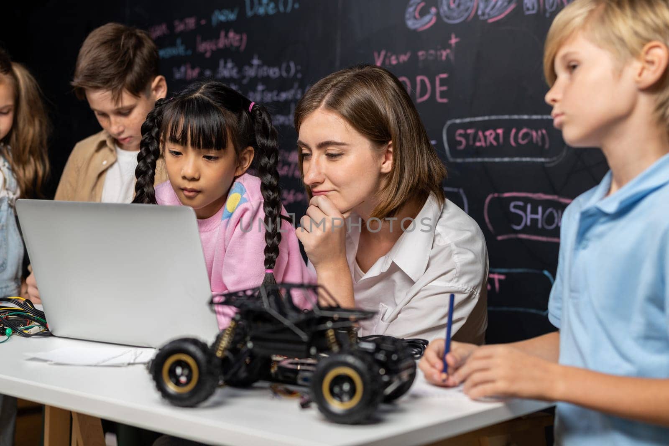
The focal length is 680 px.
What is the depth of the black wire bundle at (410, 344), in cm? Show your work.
Endpoints: (361, 337), (422, 356)
Actual size ≈ 11.3 cm
Size in pixels = √((422 - 361)² + (356 - 337)²) = 64 px
Depth = focal length × actual size / size in pixels = 680 × 11.3 / 64 = 120.1 cm
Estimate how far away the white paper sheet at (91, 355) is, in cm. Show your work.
Endpoints: (26, 357), (152, 357)
Actual size ≈ 20.4 cm
Size in pixels = 152 - 26 = 126 px
Depth = focal length × actual size / size in pixels = 680 × 20.4 / 126 = 110.1 cm
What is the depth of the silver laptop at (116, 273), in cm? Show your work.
Endpoints: (32, 270), (207, 270)
Actual size ≈ 28.6 cm
Size in pixels = 207 - 32 = 175 px
Depth = focal length × actual size / size in pixels = 680 × 28.6 / 175 = 111.1 cm
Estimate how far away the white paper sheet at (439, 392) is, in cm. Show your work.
Endpoints: (415, 380), (467, 399)
Actual size ≈ 7.7 cm
Size in pixels = √((467 - 415)² + (399 - 380)²) = 55 px
Depth = focal length × actual size / size in pixels = 680 × 7.7 / 55 = 95.2 cm
